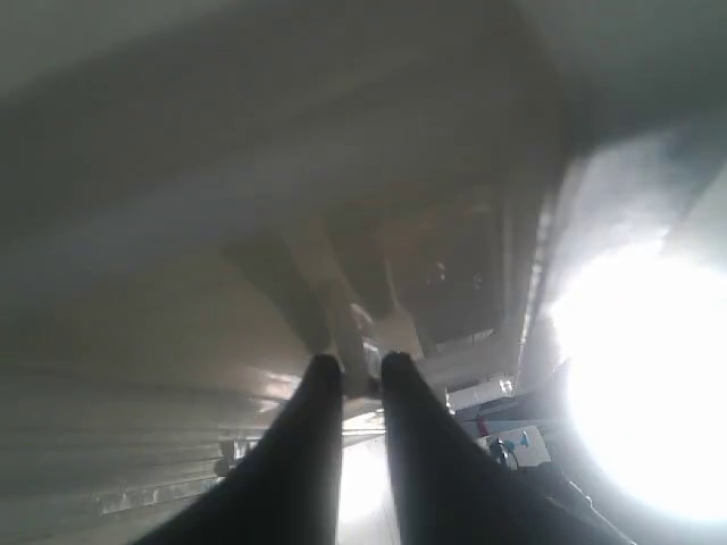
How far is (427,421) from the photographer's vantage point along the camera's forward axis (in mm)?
87

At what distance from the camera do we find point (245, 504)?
0.218 ft

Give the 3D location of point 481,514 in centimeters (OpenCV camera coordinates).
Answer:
(1.3, 3.0, 6.3)

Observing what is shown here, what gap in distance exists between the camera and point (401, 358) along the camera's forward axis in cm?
11.2

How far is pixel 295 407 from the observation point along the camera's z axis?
0.092 meters

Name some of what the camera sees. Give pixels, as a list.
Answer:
- small white tab handle [361,341]

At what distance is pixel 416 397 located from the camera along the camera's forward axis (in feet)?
0.309

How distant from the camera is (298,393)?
97mm

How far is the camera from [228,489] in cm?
6.9

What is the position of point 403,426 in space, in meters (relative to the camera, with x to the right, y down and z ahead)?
(0.006, 0.027, 0.085)

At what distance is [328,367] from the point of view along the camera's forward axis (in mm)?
108

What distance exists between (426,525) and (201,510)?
2.5 centimetres
